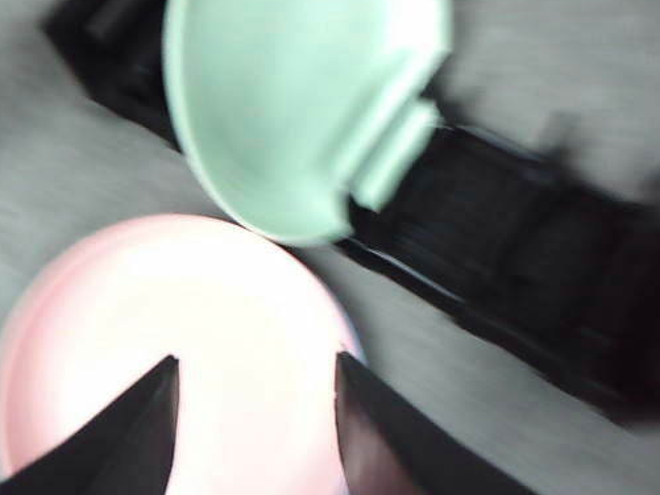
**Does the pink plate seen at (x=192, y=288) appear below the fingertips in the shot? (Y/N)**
N.

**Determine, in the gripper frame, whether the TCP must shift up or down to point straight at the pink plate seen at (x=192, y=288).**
Move down.

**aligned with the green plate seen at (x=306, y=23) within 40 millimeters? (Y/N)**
N.

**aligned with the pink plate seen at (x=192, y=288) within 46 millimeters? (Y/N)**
N.

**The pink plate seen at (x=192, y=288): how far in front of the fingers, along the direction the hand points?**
Something like 23.5 centimeters.

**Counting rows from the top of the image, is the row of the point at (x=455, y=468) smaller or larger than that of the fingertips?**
The row number is larger for the point at (x=455, y=468).

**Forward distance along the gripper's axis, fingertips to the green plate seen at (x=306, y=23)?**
Around 24.3 centimeters forward.

